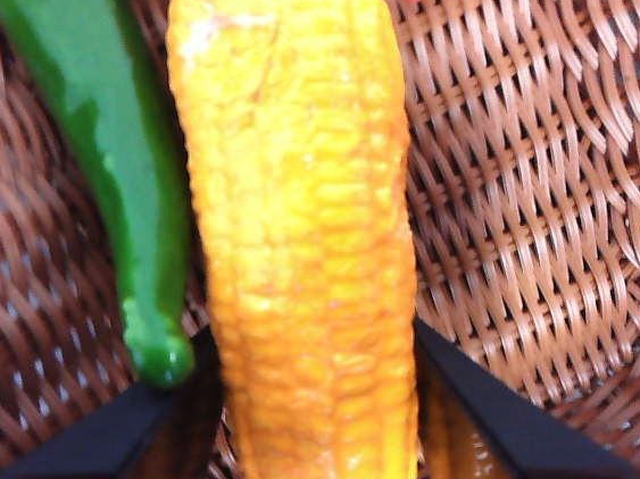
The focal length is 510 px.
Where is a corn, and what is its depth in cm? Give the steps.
Pixel: (284, 67)
Opposite edges: (197, 218), (403, 198)
Apparent size = √((403 - 197)² + (218 - 198)²) = 207 px
Actual size ≈ 3.8 cm
Depth = focal length × actual size / apparent size = 510 × 3.8 / 207 = 9.4 cm
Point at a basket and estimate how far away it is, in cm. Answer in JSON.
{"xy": [538, 52], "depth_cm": 13.8}
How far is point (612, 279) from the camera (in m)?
0.143
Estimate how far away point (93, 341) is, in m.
0.124
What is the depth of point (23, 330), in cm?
10.7
